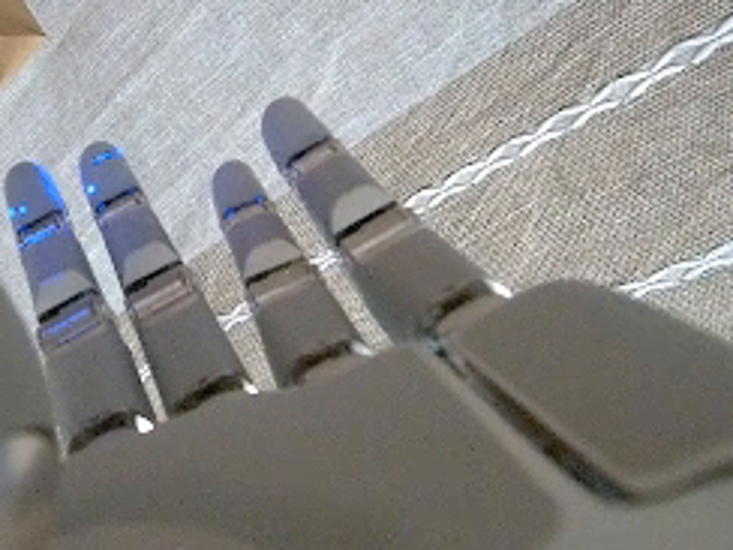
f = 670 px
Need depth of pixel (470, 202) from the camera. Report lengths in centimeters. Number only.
47.3
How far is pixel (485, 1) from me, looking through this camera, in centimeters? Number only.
41.9
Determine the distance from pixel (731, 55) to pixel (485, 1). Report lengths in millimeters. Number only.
119
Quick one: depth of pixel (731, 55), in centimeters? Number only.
42.0
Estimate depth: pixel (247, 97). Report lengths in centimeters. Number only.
45.7
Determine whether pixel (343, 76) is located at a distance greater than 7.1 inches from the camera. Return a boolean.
true
